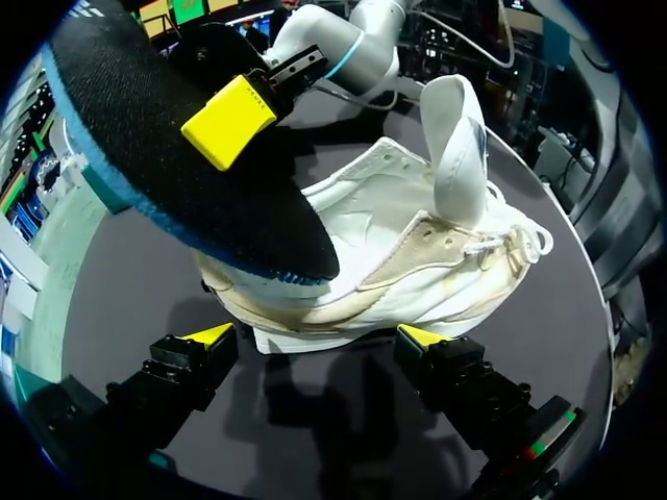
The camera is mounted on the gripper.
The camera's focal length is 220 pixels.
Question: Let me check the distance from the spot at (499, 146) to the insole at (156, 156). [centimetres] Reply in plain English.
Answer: About 55.9 centimetres, straight-line.

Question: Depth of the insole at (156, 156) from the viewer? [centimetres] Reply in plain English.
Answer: Somewhere near 3.8 centimetres.

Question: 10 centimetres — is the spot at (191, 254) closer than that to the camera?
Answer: No.

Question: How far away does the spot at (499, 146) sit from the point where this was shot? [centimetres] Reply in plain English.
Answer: It's 33.6 centimetres away.

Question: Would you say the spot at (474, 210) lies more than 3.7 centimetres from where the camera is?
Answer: Yes.

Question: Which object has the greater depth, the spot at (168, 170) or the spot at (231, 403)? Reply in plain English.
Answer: The spot at (231, 403), it's more distant.

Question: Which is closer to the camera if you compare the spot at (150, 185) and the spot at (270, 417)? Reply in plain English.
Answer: The spot at (150, 185) is in front.

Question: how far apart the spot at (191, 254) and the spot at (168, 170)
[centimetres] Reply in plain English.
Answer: Approximately 22.9 centimetres.

